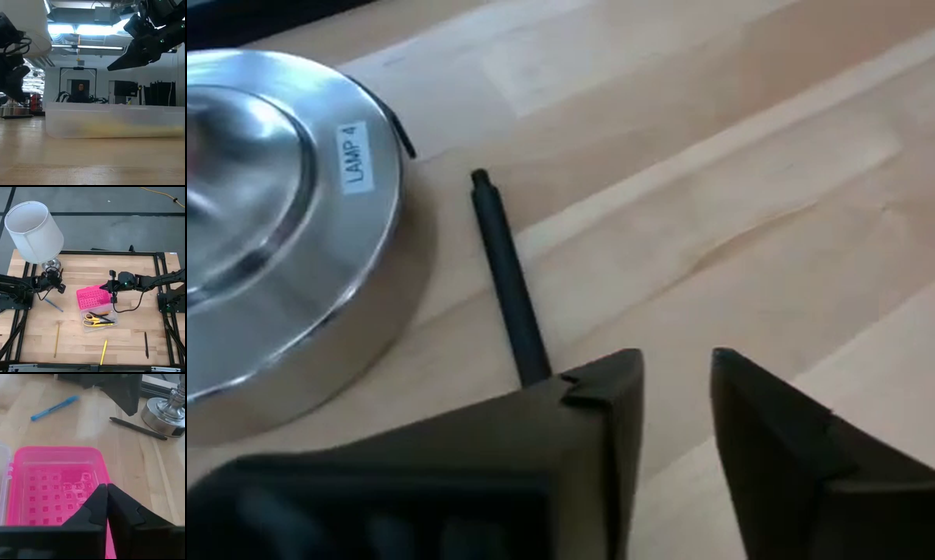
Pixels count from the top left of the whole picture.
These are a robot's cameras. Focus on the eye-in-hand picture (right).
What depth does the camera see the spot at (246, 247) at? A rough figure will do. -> 14 cm
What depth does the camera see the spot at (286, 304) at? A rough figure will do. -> 14 cm
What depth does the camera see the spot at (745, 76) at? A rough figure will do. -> 22 cm
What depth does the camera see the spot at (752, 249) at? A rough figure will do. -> 18 cm
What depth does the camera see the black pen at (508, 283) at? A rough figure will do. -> 17 cm
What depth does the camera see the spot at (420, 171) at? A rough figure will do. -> 19 cm
